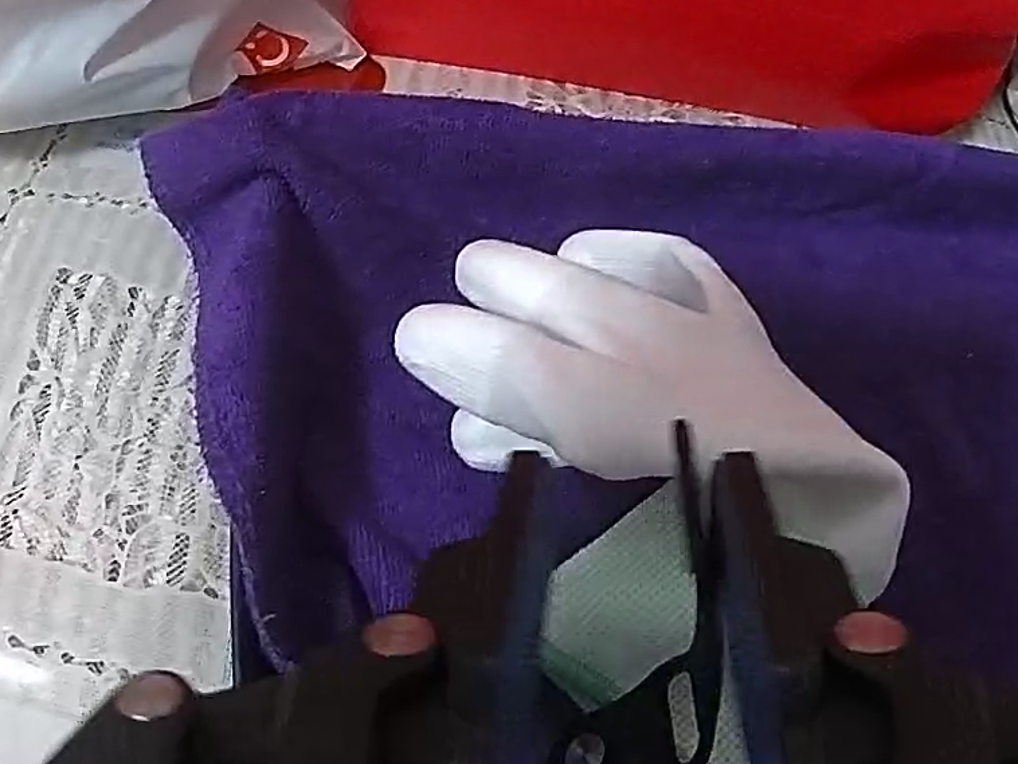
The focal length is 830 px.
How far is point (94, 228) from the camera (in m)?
0.193
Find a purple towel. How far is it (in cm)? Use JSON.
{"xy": [952, 296], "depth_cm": 25.2}
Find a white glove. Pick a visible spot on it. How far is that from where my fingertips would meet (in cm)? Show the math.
Where the fingertips would meet: at (628, 483), depth ≈ 13.1 cm
White glove: at (617, 339), depth ≈ 16.6 cm
Ahead = object depth − fingertip depth = 16.6 − 13.1 = 3.5 cm
Right of the fingertips ≈ -0.2 cm
Down from the fingertips ≈ -2.1 cm
Straight-line distance = √(ahead² + right² + down²) = √(3.5² + (-0.2)² + (-2.1)²) = 4.1 cm
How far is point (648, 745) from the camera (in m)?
0.145
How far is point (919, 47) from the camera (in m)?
0.253
